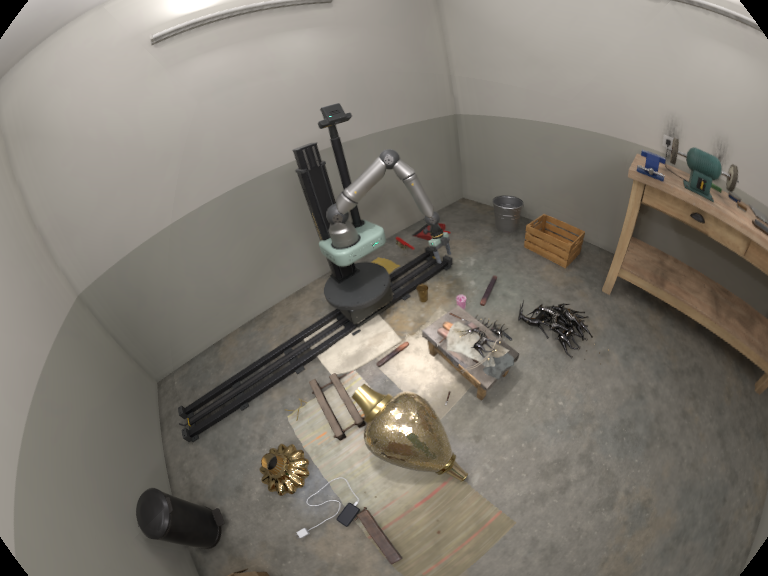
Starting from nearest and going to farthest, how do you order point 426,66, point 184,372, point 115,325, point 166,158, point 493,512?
1. point 493,512
2. point 166,158
3. point 115,325
4. point 184,372
5. point 426,66

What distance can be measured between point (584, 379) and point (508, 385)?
43.2cm

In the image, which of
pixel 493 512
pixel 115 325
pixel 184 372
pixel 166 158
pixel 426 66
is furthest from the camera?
pixel 426 66

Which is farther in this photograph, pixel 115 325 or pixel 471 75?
pixel 471 75

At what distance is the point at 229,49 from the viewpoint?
1.022m

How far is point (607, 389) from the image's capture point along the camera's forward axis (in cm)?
102.0

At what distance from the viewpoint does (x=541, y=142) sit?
1.804m

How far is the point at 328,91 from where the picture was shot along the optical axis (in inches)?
60.99

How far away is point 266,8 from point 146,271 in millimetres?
1849

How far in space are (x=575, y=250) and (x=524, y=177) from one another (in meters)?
0.852

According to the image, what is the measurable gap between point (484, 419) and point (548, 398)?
34.3cm

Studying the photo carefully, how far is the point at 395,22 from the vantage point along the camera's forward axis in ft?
4.882

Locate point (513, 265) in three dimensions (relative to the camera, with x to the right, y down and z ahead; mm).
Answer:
(959, -167, 1885)

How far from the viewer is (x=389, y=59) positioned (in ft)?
5.430

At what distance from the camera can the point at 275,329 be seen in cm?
184.1

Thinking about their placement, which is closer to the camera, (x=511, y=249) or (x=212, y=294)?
(x=212, y=294)

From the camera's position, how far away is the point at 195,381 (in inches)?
61.76

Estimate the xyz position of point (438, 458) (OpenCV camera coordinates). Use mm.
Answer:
(205, 642, 888)

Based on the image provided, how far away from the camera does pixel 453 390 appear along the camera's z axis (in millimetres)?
1269

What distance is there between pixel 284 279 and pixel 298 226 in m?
0.424

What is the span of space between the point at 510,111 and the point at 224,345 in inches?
117.93

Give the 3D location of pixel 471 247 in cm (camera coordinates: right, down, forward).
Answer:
(71.1, -32.9, 214.8)

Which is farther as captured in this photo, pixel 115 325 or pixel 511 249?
pixel 511 249
